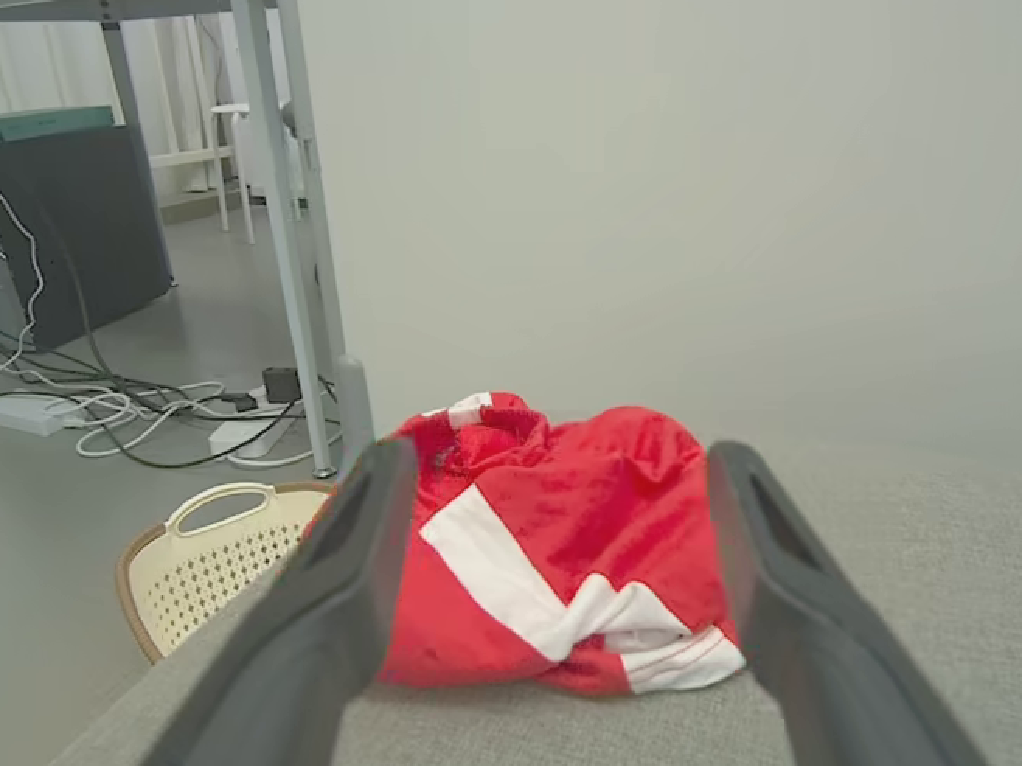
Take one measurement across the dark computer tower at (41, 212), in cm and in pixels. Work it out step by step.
Real size: about 50.0 cm
Edge pixels: (10, 116), (80, 334)
Size in pixels = sqrt((80 - 10)^2 + (334 - 116)^2) = 229 px
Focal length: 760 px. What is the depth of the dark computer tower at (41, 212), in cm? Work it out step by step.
Distance from the camera = focal length * real size / size in pixels = 760 * 50.0 / 229 = 165.9 cm
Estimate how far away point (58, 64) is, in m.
2.45
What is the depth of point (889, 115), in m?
0.65
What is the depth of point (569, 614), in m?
0.28
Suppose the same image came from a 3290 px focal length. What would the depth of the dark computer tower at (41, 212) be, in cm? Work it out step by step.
Distance from the camera = focal length * real size / size in pixels = 3290 * 50.0 / 229 = 718.3 cm
